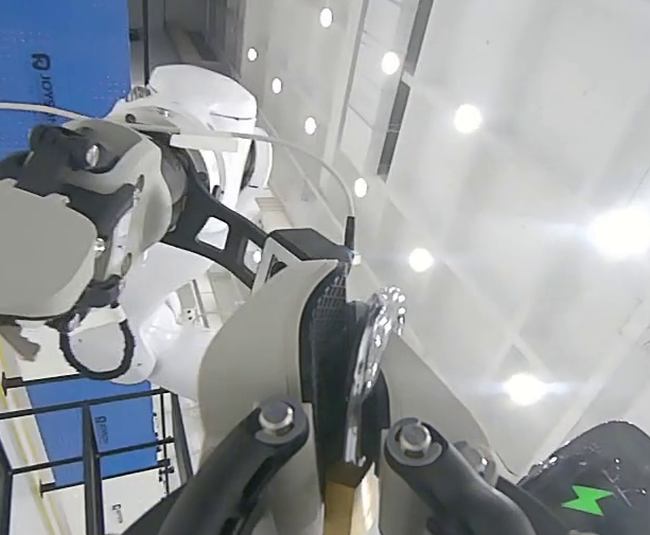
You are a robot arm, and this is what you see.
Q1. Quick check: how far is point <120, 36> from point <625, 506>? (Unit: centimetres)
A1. 300.7 cm.

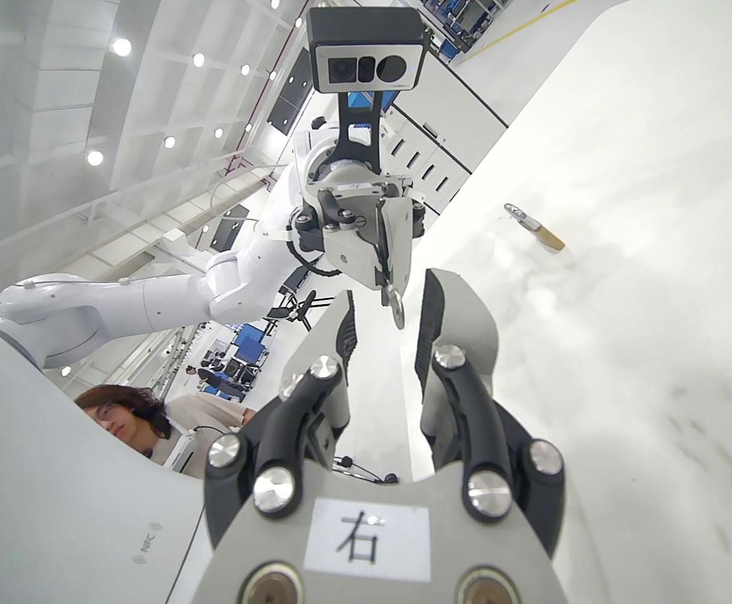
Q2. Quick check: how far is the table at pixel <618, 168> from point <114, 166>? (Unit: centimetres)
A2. 541.1 cm.

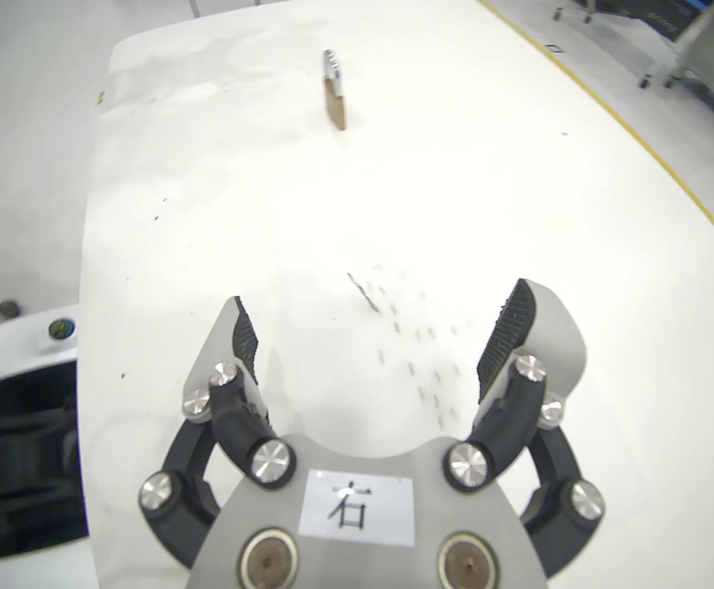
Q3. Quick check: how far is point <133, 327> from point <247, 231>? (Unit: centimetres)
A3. 11.5 cm.

